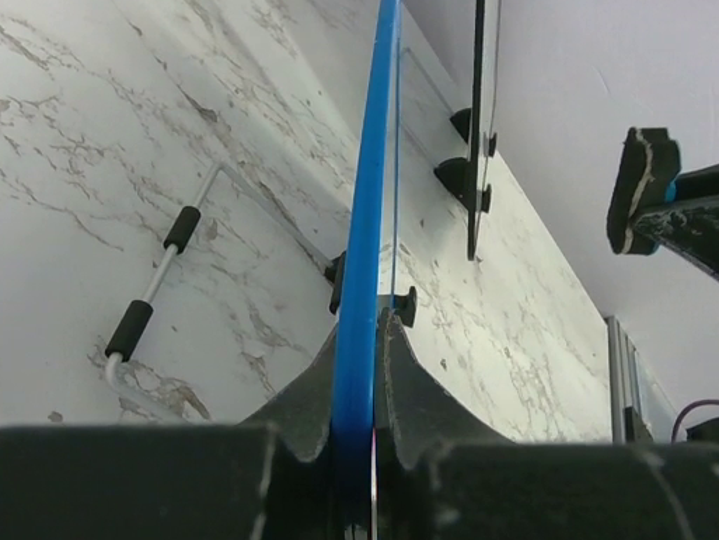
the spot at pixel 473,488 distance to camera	3.2 centimeters
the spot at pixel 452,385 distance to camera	43.8 centimeters
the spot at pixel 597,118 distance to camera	77.6 centimeters
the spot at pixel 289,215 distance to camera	36.7 centimeters
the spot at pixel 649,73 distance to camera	72.5 centimeters
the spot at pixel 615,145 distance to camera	78.6 centimeters
